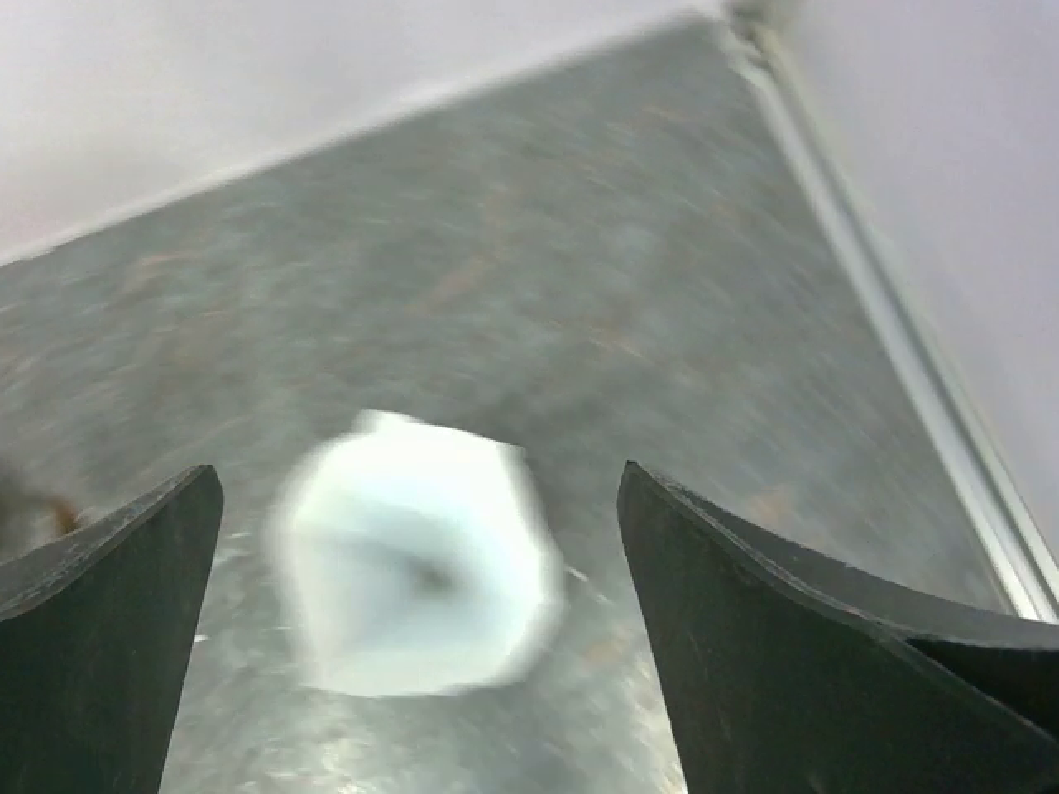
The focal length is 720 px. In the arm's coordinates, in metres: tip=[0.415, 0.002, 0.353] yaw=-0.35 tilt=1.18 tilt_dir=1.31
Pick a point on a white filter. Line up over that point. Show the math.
White filter: pixel (417, 561)
Going straight down, the gripper lands at: (488, 538)
Offset right in the picture: about -0.026 m
Offset up in the picture: about -0.008 m
Picture right, in the arm's axes = (cos(yaw), sin(yaw)) = (cos(-0.35), sin(-0.35)) = (0.939, -0.343)
Picture up, in the arm's axes = (-sin(yaw), cos(yaw)) = (0.343, 0.939)
Move = offset right * picture right + offset up * picture up = -0.026 * (0.939, -0.343) + (-0.008) * (0.343, 0.939) = (-0.027, 0.001) m
Goal = tip + move = (0.415, 0.002) + (-0.027, 0.001) = (0.388, 0.003) m
Distance to move = sqrt((-0.027)^2 + 0.001^2) = 0.027 m
Lined up before moving (within 0.02 m)? 0.027 >= 0.02, so no
